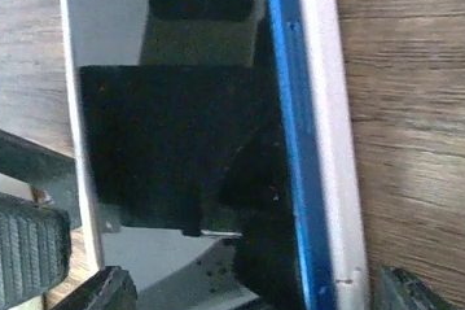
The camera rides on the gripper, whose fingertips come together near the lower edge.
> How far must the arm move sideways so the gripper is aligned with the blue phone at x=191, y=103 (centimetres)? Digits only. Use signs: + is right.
-1.4
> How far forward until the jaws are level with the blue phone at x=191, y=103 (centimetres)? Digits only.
2.4
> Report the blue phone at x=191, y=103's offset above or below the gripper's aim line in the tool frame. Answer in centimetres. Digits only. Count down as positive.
-3.0
